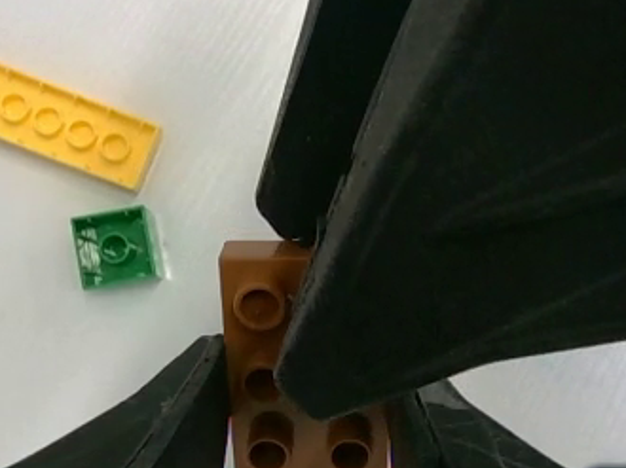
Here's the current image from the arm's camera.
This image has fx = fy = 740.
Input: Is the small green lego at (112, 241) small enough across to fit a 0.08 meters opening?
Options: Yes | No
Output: Yes
